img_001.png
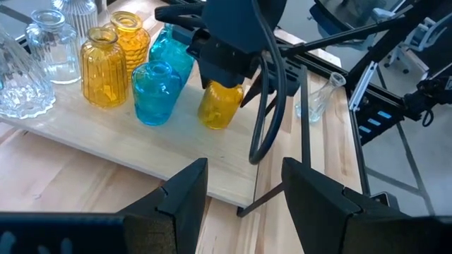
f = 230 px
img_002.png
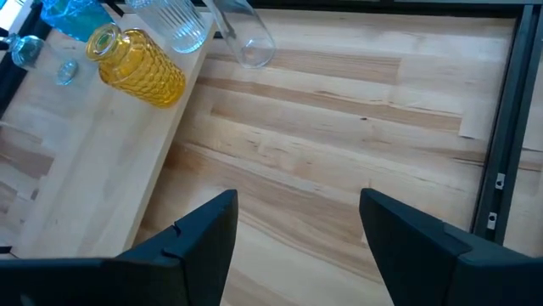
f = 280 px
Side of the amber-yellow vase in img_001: left.
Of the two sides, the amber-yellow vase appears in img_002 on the left.
